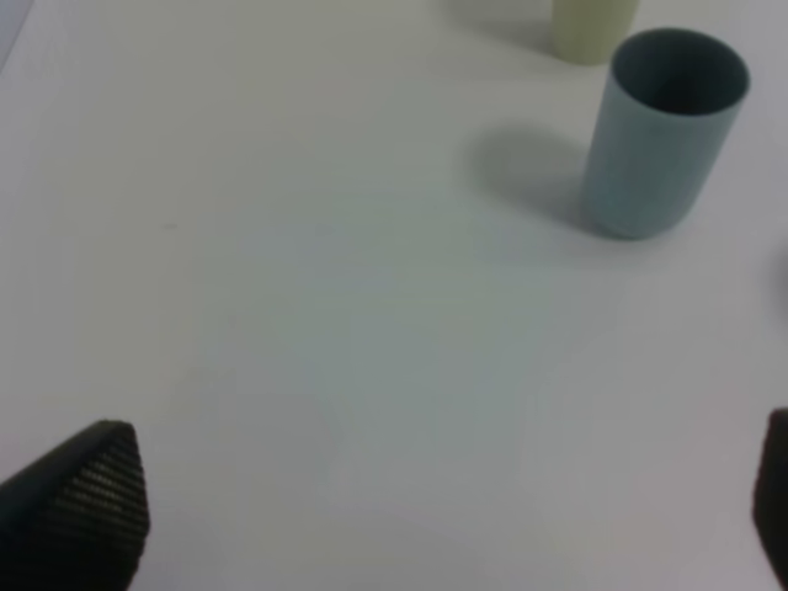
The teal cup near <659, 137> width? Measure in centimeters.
Approx. 6.7 cm.
